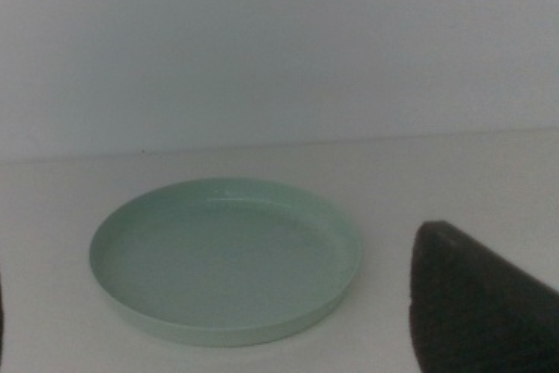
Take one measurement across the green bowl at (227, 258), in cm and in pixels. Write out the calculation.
Actual span ≈ 18.1 cm
Edges: (90, 262), (359, 262)
Span in the image = 359 - 90 = 269 px
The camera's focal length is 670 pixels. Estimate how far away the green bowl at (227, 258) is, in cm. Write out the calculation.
Distance from the camera = focal length * actual span / span in the image = 670 * 18.1 / 269 = 45.1 cm
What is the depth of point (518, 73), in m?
0.639
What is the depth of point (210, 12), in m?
0.605
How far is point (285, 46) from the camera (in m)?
0.620
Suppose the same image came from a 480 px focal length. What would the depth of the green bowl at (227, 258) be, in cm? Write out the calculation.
Distance from the camera = focal length * actual span / span in the image = 480 * 18.1 / 269 = 32.3 cm
